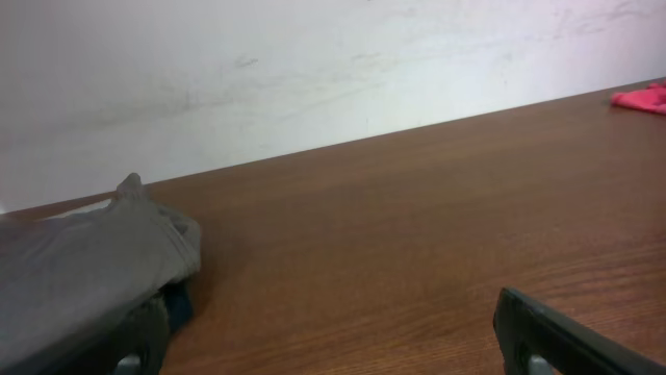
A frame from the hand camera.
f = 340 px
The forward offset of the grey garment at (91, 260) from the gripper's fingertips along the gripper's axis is 6.5 in.
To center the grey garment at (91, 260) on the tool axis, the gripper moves 8.4 in to the left and 4.5 in down.
